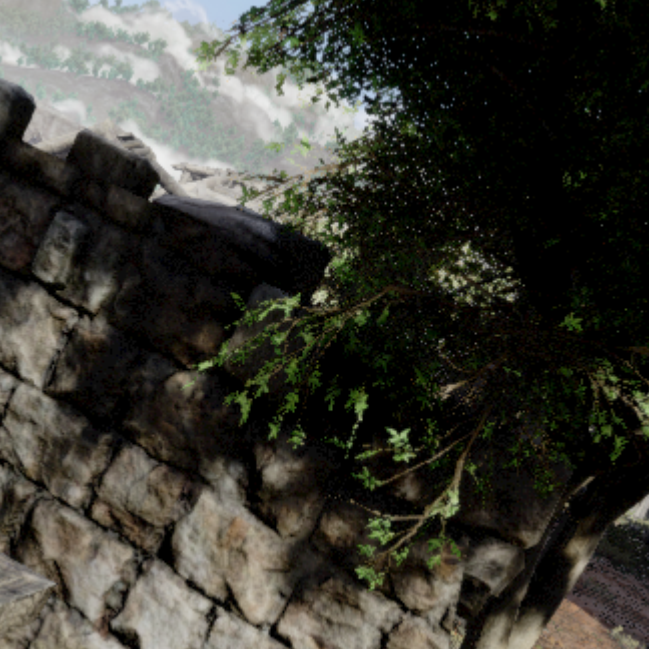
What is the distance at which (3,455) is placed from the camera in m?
2.79

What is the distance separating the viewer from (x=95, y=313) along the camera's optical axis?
2.81 m

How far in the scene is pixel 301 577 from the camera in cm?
255

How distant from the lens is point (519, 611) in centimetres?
402

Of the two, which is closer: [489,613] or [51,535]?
[51,535]

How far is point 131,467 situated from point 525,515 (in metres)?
1.63

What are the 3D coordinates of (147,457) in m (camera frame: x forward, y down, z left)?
(2.70, 0.59, 0.79)

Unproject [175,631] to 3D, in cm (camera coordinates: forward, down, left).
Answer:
(260, 136, 65)

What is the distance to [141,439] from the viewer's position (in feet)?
8.91

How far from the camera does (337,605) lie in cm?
252

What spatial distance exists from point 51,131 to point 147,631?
43.1 meters

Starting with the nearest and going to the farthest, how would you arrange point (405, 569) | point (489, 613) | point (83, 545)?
point (405, 569) < point (83, 545) < point (489, 613)

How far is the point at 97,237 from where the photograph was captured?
284 centimetres

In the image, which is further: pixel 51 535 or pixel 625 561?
pixel 625 561

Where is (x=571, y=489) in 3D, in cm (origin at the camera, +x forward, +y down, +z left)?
(346, 88, -125)

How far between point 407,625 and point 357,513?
478mm

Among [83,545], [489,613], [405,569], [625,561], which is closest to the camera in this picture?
[405,569]

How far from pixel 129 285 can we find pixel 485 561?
6.16 ft

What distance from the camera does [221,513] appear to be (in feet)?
8.62

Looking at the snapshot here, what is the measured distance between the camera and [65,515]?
8.94 ft

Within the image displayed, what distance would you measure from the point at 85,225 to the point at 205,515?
55.2 inches

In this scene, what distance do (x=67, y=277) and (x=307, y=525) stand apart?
154cm
